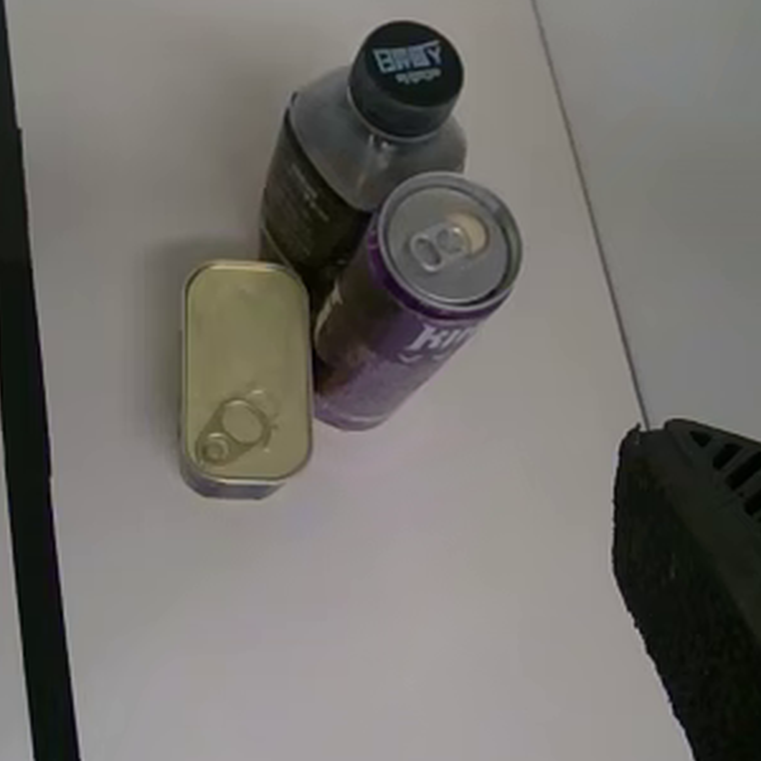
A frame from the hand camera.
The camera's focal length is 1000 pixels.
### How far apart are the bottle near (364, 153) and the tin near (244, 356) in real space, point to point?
4.2 inches

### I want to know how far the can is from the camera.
13.8 inches

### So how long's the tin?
3.9 inches

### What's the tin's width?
2.2 inches

